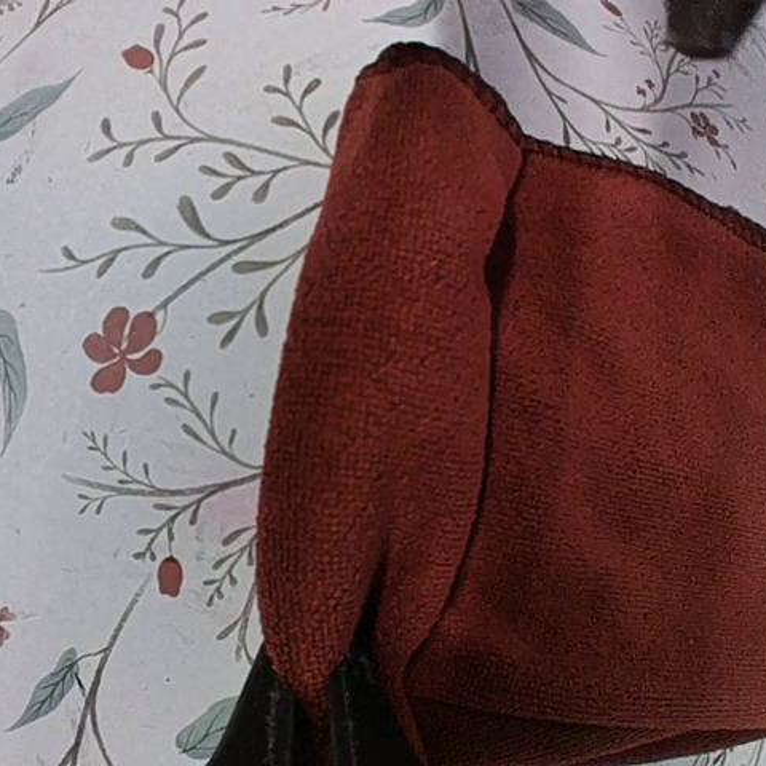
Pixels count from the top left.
Query: Vertical offset of the dark red towel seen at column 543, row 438 w.r.t. gripper axis, gripper frame. Roughly is fine.
Result: 0.04 m up
Query: What's the lateral misalignment of the dark red towel relative to the jaws? Roughly is fine.
Result: 0.04 m right
Query: How far past the fingertips, in the pointing direction, is the dark red towel? Roughly is fine.
Result: 0.02 m
